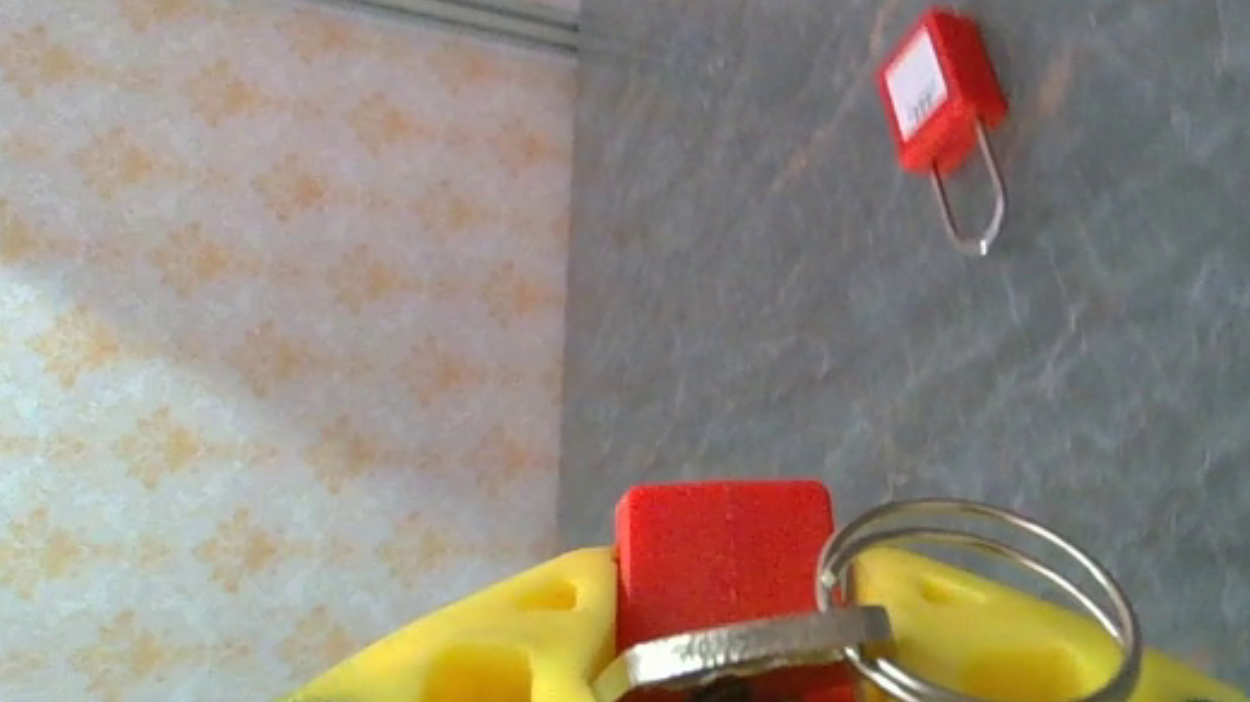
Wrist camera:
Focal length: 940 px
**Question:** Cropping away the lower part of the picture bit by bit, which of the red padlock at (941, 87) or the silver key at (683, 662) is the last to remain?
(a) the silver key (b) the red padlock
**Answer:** b

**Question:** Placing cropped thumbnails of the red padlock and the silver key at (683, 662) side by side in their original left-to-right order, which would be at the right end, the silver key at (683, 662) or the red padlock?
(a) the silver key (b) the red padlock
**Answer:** b

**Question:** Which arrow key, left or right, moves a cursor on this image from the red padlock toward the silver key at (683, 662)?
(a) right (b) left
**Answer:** b

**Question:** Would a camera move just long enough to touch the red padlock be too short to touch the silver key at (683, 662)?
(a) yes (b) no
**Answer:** b

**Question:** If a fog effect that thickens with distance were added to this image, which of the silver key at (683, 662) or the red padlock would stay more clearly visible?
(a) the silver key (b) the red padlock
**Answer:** a

